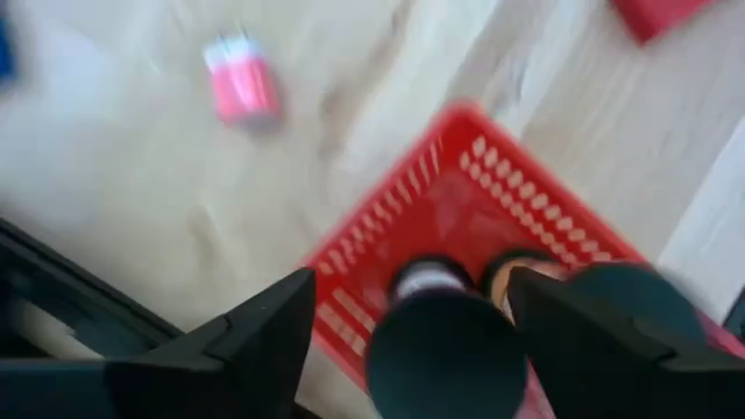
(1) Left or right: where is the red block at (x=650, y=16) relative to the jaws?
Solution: Right
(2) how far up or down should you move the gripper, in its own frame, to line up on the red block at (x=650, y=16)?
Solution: 3.3 in up
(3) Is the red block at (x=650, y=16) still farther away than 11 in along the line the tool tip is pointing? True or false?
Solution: False
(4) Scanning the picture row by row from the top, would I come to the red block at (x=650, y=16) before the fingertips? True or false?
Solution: True
